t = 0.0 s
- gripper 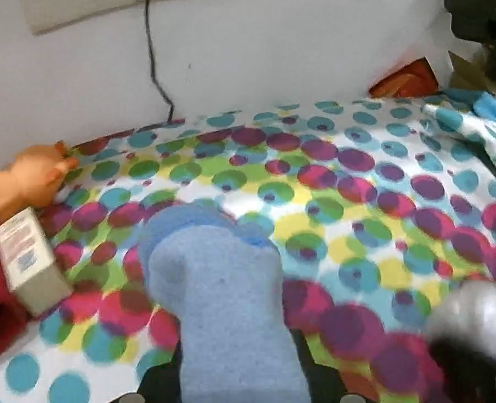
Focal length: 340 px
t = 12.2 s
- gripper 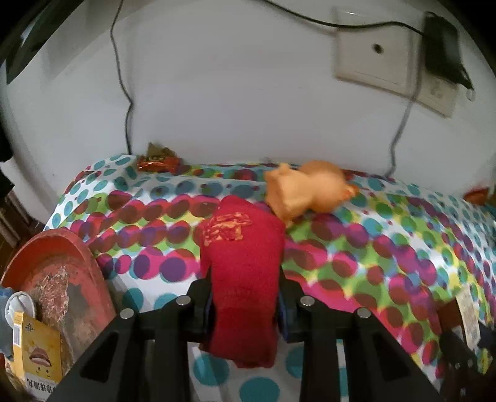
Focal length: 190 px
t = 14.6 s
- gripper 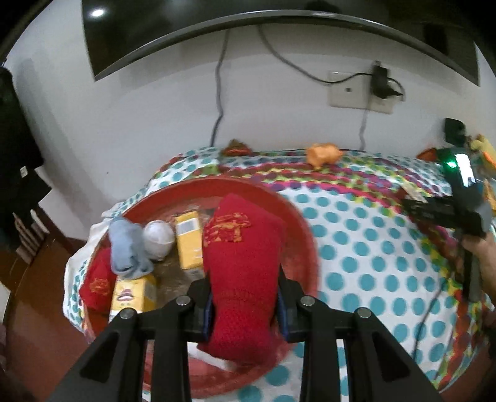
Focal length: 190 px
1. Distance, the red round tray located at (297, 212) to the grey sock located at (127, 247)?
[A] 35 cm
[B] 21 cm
B
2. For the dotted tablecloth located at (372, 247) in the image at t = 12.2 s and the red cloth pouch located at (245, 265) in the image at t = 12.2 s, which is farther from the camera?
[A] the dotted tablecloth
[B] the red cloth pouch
A
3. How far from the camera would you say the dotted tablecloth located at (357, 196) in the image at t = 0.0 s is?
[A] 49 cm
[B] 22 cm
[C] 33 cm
B
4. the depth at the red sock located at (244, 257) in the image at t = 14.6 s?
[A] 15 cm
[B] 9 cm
B
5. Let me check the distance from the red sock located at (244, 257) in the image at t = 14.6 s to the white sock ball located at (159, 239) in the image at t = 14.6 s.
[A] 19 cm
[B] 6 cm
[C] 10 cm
A
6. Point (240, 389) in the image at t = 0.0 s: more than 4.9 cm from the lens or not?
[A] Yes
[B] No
A
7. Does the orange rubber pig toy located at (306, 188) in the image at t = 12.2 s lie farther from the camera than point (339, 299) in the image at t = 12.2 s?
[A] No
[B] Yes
B
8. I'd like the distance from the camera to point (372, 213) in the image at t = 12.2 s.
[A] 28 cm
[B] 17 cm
B
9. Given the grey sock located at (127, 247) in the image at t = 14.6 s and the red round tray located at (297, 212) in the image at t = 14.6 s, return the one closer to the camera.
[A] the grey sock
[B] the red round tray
A
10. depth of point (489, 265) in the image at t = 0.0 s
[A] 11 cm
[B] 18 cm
B
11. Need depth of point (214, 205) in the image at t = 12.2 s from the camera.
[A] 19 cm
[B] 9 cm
A
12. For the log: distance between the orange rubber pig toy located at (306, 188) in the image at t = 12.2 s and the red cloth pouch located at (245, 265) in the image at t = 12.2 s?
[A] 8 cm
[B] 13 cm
A
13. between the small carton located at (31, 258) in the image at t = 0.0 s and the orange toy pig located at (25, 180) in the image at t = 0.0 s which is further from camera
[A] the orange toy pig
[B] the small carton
A
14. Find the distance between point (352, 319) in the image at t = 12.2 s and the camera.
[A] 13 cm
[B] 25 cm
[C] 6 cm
C
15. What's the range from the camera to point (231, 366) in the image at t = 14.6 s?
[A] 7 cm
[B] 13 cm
B
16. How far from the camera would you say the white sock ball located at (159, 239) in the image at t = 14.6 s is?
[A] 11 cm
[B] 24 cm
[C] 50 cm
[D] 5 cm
B
